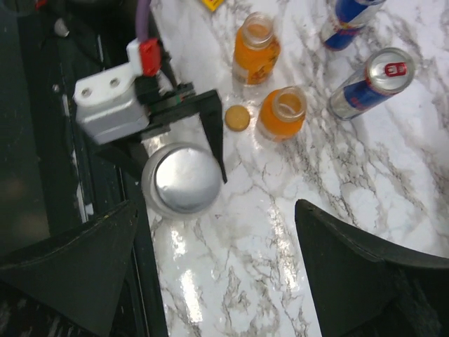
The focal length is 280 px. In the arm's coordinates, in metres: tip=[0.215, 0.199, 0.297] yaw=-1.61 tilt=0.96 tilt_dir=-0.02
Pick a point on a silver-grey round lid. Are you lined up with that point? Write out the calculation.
Silver-grey round lid: at (187, 175)
Where the gripper would land, going straight down: (227, 197)
Gap right in the image ≈ -0.027 m
Gap up in the image ≈ 0.021 m
Image right, in the arm's axes = (cos(yaw), sin(yaw)) = (cos(-1.61), sin(-1.61)) = (-0.039, -0.999)
Image up, in the arm's axes = (-sin(yaw), cos(yaw)) = (0.999, -0.039)
Move = gap right * image right + gap up * image up = -0.027 * (-0.039, -0.999) + 0.021 * (0.999, -0.039) = (0.022, 0.026) m
Goal = tip + move = (0.215, 0.199) + (0.022, 0.026) = (0.237, 0.225) m
Distance to move = sqrt(0.022^2 + 0.026^2) = 0.034 m
Lined up (within 0.02 m)? 0.034 >= 0.02, so no
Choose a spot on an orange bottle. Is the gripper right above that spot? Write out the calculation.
Orange bottle: at (257, 48)
Where the gripper would land, going straight down: (227, 197)
Gap right in the image ≈ 0.042 m
Gap up in the image ≈ 0.186 m
Image right, in the arm's axes = (cos(yaw), sin(yaw)) = (cos(-1.61), sin(-1.61)) = (-0.039, -0.999)
Image up, in the arm's axes = (-sin(yaw), cos(yaw)) = (0.999, -0.039)
Move = gap right * image right + gap up * image up = 0.042 * (-0.039, -0.999) + 0.186 * (0.999, -0.039) = (0.184, -0.049) m
Goal = tip + move = (0.215, 0.199) + (0.184, -0.049) = (0.399, 0.150) m
Distance to move = sqrt(0.184^2 + (-0.049)^2) = 0.190 m
Lined up (within 0.02 m)? 0.190 >= 0.02, so no
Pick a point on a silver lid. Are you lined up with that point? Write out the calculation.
Silver lid: at (390, 67)
Where the gripper would land, going straight down: (227, 197)
Gap right in the image ≈ 0.184 m
Gap up in the image ≈ 0.143 m
Image right, in the arm's axes = (cos(yaw), sin(yaw)) = (cos(-1.61), sin(-1.61)) = (-0.039, -0.999)
Image up, in the arm's axes = (-sin(yaw), cos(yaw)) = (0.999, -0.039)
Move = gap right * image right + gap up * image up = 0.184 * (-0.039, -0.999) + 0.143 * (0.999, -0.039) = (0.136, -0.189) m
Goal = tip + move = (0.215, 0.199) + (0.136, -0.189) = (0.351, 0.010) m
Distance to move = sqrt(0.136^2 + (-0.189)^2) = 0.233 m
Lined up (within 0.02 m)? 0.233 >= 0.02, so no
